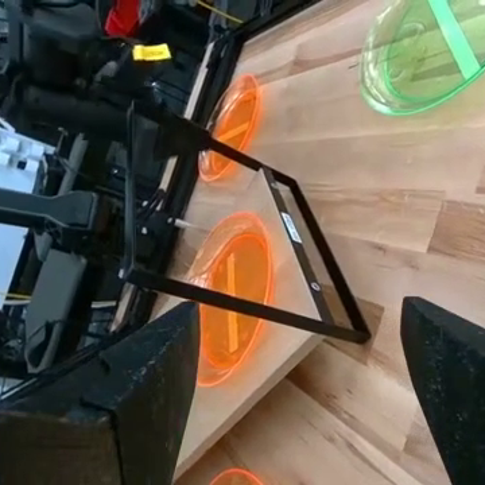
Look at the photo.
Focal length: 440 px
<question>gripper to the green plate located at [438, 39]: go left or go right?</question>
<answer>right</answer>
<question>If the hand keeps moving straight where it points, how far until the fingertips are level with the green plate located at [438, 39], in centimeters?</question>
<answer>28.4</answer>
